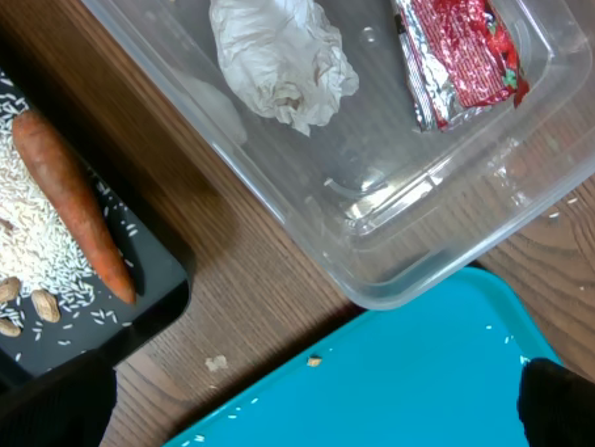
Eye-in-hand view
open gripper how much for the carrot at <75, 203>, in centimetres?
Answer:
Something like 2.2 cm.
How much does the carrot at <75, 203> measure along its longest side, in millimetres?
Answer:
Around 116 mm, longest side.
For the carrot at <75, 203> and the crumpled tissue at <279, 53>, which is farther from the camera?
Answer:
The carrot is deeper.
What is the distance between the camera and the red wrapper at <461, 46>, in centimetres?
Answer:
21.8 cm.
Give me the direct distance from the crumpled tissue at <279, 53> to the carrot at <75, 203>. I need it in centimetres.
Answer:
I'd say 14.6 cm.
